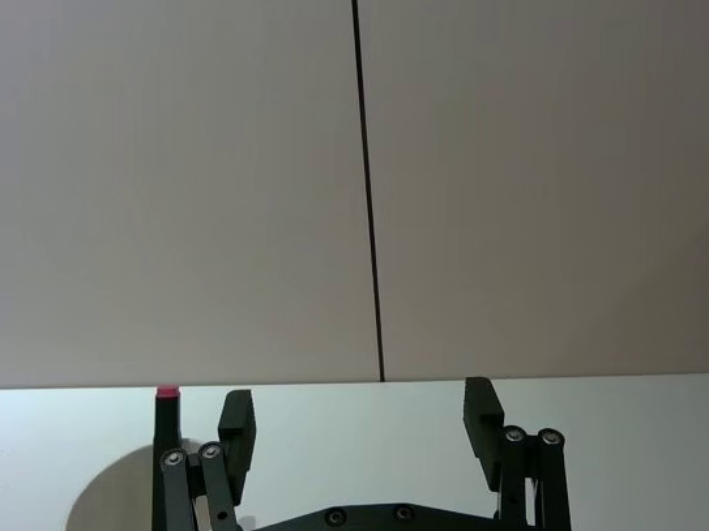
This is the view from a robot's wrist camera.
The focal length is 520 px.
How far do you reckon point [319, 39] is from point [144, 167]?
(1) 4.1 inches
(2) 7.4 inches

(2) 7.4 inches

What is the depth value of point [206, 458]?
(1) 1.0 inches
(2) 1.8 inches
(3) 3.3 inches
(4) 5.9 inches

(4) 5.9 inches

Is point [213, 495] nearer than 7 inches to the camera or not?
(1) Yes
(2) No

(1) Yes

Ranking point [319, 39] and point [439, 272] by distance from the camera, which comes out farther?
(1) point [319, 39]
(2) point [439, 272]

(2) point [439, 272]

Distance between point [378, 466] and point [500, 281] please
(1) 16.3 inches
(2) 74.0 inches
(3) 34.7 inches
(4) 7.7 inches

(4) 7.7 inches

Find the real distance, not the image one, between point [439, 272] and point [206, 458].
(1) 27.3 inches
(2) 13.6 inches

(2) 13.6 inches

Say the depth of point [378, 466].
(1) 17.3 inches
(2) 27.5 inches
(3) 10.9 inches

(1) 17.3 inches

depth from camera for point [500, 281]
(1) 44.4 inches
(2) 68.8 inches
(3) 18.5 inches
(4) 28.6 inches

(3) 18.5 inches

